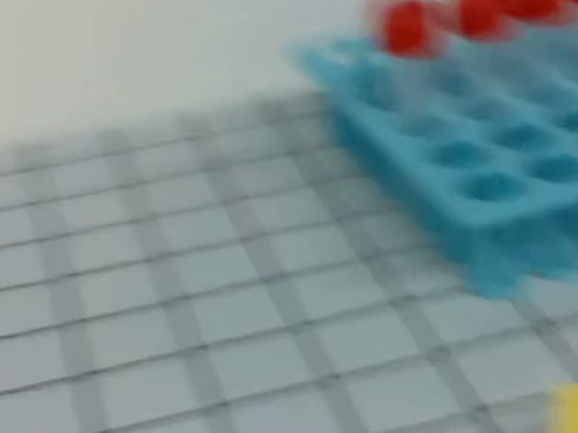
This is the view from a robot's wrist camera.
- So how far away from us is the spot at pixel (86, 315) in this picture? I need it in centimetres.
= 48.9
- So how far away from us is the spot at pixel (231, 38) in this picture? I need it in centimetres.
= 65.4
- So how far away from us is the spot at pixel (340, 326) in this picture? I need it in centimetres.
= 46.7
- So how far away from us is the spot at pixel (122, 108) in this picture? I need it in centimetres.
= 65.1
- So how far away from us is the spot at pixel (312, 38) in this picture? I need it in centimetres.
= 67.1
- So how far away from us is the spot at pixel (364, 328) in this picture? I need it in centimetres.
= 46.4
